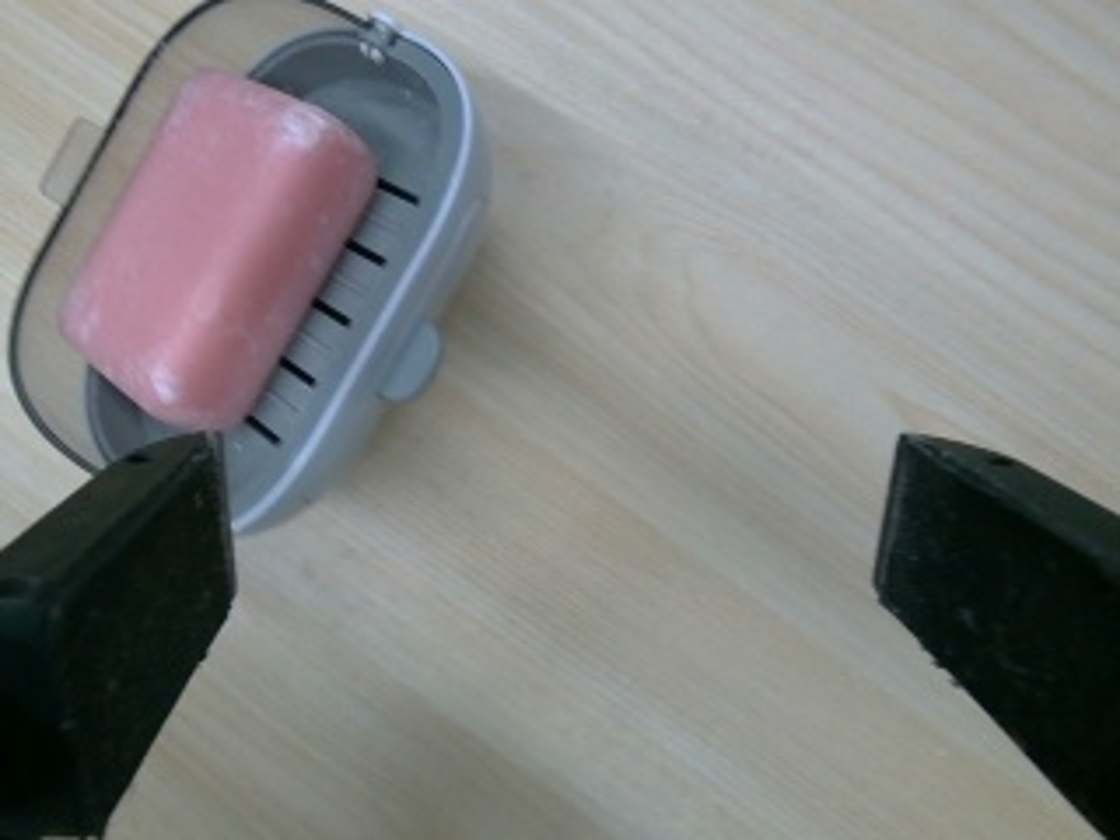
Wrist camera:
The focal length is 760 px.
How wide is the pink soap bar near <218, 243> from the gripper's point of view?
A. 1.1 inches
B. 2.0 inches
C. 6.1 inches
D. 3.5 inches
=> B
